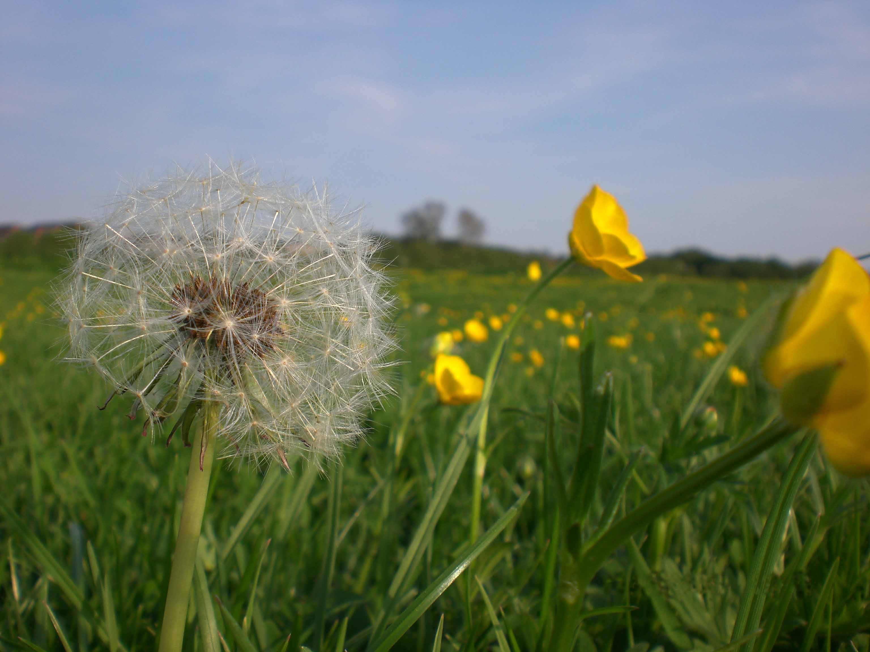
what depth is the yellow buttercup flower @ (605, 237) at Looks like 144 mm.
Range to the green leaf @ (771, 542)? Its depth is about 107 mm.
Compare the depth of pixel (162, 272) and pixel (789, 414). Which is farther? Probably pixel (162, 272).
Would pixel (796, 407) be farther from the viewpoint than pixel (217, 271)? (Y/N) N
